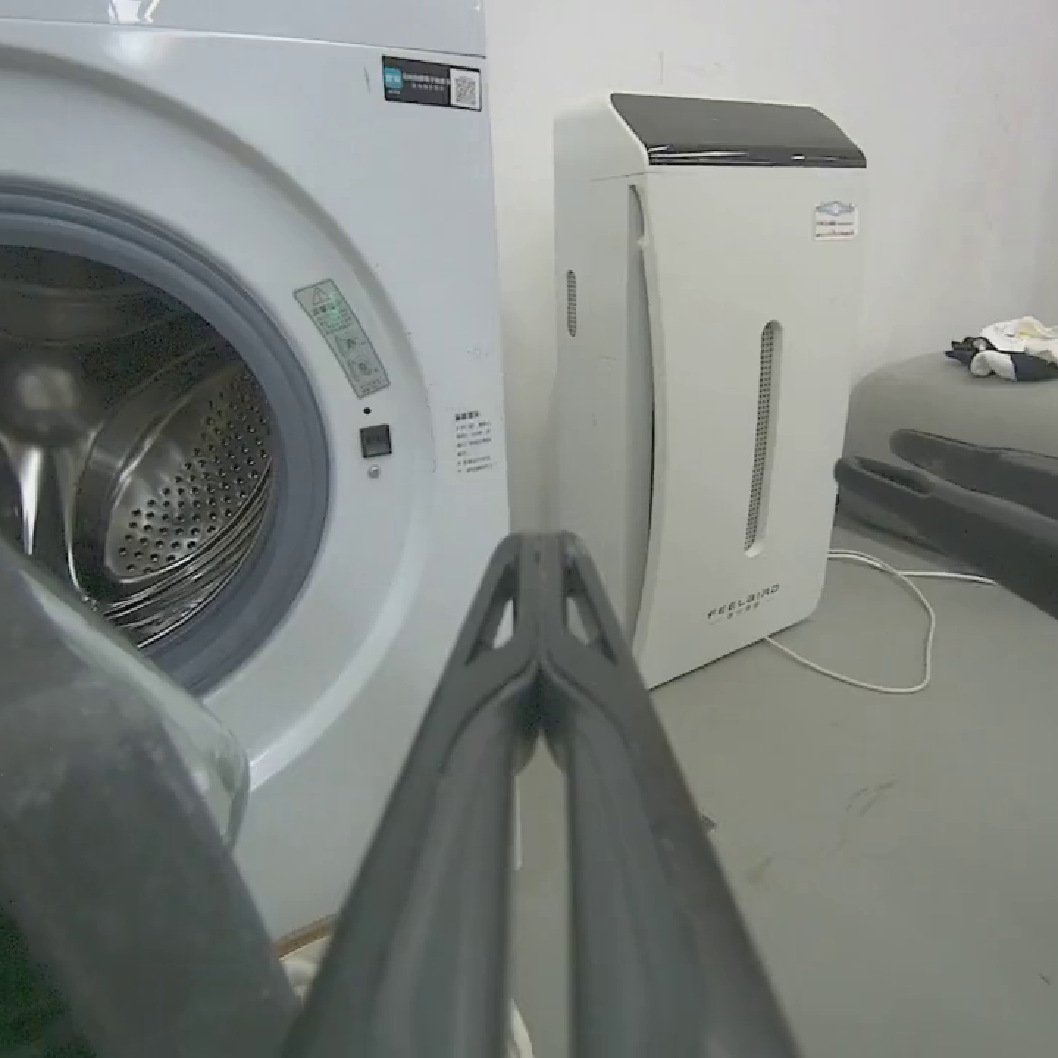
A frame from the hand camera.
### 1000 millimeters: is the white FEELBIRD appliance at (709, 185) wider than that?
no

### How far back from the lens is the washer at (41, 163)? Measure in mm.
approx. 364 millimeters

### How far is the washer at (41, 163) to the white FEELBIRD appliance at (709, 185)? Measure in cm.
approx. 63.6 centimeters

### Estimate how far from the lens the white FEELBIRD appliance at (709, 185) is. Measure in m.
approx. 0.787 meters

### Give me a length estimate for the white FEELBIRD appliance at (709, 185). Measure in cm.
approx. 73.6 centimeters

